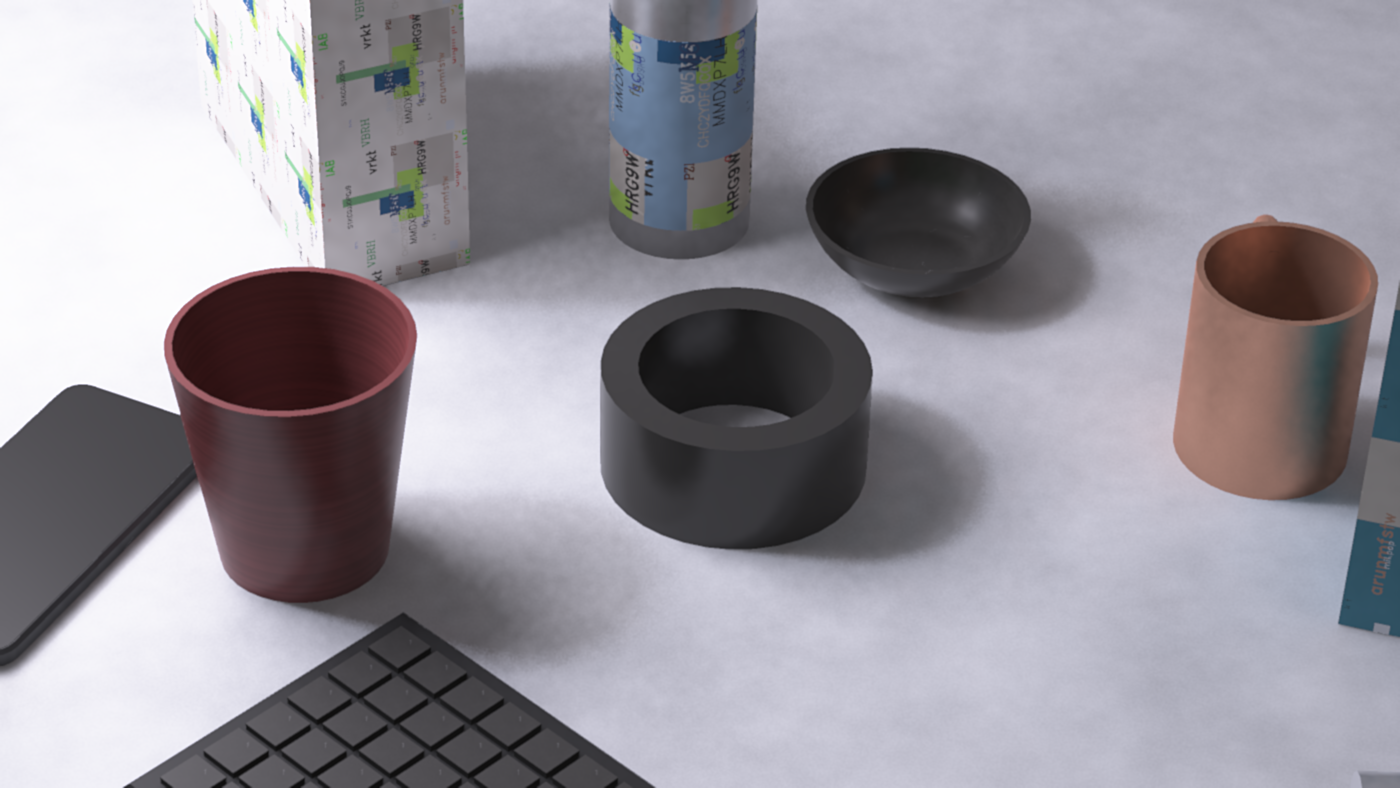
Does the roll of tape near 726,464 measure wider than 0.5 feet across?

No.

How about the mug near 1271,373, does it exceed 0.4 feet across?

No.

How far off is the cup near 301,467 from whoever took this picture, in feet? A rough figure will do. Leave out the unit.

4

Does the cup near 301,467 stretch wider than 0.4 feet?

No.

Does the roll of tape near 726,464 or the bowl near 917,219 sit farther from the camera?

bowl

